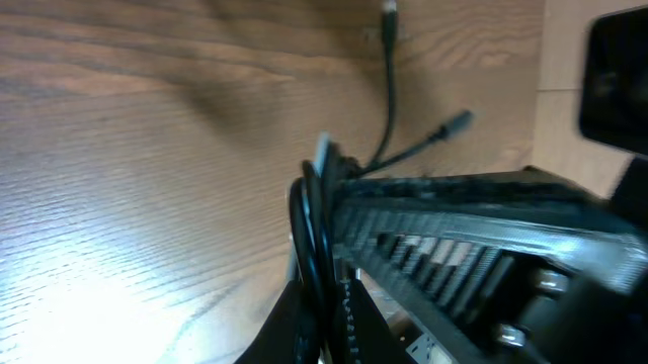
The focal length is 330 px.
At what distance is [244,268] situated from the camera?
315 mm

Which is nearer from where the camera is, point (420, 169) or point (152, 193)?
point (152, 193)

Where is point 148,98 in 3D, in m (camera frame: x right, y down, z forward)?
(-0.130, -0.061, 0.239)

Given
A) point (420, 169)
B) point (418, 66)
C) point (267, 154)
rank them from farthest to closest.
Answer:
1. point (420, 169)
2. point (418, 66)
3. point (267, 154)

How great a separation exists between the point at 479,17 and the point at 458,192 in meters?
0.526

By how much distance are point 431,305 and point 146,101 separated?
0.235 m

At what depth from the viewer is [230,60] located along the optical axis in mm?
273

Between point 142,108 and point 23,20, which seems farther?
point 142,108

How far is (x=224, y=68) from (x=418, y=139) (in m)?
0.288

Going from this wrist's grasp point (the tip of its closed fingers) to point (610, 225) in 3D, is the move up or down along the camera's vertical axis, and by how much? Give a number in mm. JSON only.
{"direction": "up", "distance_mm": 23}

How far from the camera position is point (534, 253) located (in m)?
0.087

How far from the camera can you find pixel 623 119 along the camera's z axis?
0.331 feet

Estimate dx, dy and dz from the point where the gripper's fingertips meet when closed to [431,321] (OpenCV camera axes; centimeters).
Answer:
(3.4, 0.9, 0.6)

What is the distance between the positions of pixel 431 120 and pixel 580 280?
416 mm

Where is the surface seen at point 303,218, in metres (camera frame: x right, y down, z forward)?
(-0.007, 0.010, 0.095)

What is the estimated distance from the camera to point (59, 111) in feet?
0.681

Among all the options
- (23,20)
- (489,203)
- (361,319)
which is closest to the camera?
(361,319)

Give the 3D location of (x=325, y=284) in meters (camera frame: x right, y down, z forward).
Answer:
(0.000, 0.027, 0.088)

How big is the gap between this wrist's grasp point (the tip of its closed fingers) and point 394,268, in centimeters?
2.4

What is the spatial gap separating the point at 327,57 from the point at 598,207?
288mm

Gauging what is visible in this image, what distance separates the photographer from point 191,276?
28.3cm

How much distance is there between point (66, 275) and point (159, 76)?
0.506 ft

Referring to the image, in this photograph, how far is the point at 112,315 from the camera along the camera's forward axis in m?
0.248

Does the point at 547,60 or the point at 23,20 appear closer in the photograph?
the point at 23,20

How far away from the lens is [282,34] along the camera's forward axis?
0.300m

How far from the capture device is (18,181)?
201mm

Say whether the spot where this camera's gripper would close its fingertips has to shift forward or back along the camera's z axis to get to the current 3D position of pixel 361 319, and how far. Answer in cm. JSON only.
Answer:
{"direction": "back", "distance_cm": 2.6}
